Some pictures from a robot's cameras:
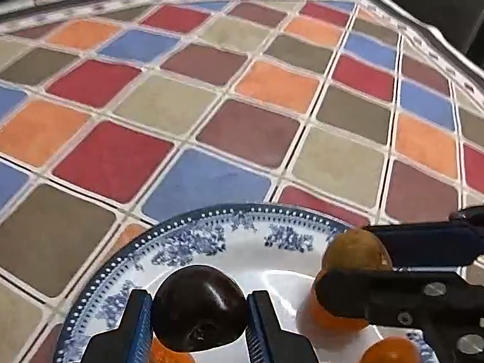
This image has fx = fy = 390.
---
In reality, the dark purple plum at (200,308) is 2.8 centimeters wide.
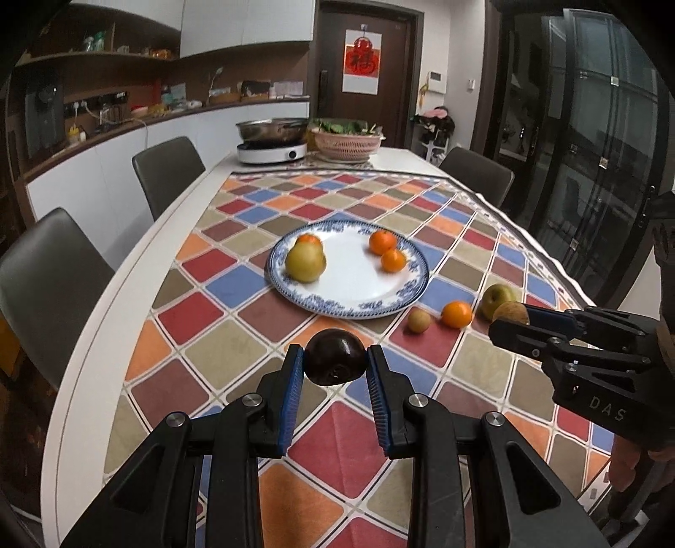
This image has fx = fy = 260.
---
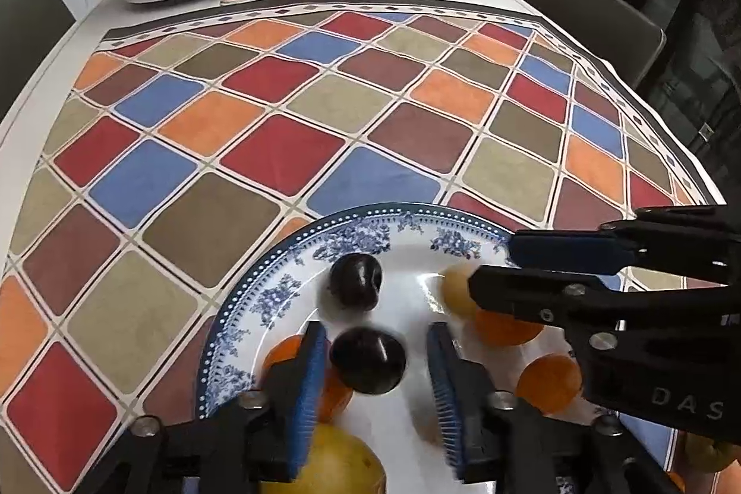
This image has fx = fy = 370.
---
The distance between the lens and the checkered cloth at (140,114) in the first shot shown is 30.9 centimeters.
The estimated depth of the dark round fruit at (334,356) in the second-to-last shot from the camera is 10.3 centimeters.
